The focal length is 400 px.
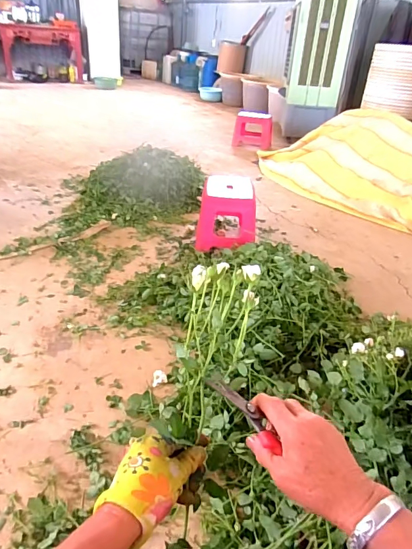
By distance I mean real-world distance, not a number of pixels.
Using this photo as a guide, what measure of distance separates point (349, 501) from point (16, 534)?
0.68 metres

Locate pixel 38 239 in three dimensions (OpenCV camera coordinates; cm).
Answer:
(-72.3, -15.2, 170.7)

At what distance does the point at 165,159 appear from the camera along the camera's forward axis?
2131 millimetres

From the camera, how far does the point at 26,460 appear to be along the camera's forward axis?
0.86 m

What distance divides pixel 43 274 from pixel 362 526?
139.1 cm

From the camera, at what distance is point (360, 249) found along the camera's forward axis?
182.6cm

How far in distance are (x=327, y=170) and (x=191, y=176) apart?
97.3 centimetres

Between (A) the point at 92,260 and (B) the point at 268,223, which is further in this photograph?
(B) the point at 268,223

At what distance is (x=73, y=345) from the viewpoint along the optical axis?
3.883 ft

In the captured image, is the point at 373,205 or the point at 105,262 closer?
the point at 105,262

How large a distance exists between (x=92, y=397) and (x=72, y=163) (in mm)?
2116

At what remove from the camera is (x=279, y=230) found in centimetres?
195.4

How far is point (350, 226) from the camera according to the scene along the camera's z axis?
2058 millimetres

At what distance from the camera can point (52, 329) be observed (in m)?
1.23

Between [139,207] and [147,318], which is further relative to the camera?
[139,207]

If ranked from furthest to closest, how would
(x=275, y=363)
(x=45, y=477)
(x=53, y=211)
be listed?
1. (x=53, y=211)
2. (x=275, y=363)
3. (x=45, y=477)

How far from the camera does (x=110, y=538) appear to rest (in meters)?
0.34

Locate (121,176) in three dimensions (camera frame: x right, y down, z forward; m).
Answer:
(-0.462, -0.537, 2.160)

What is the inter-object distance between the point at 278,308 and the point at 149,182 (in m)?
1.18

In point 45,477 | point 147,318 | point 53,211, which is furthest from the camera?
point 53,211

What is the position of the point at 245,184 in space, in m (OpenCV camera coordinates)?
(0.173, -0.389, 1.714)

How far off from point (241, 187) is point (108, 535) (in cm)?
149.7

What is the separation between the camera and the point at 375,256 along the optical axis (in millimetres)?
1786
